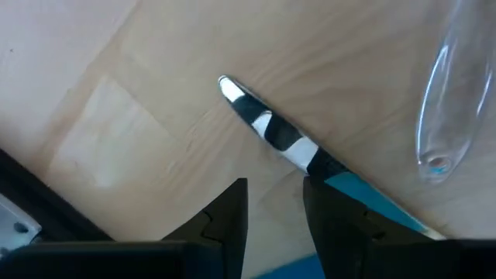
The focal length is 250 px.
Please tell me the depth of the knife blade @ [266, 127] as seen from the camera. Measure in metres. No need to be exact.

0.12

Which way and how far, horizontally and vertically, to line the fingers up with the knife blade @ [266, 127]? Measure in metres. No need to be exact. Positive means right and up.

[0.00, 0.02]

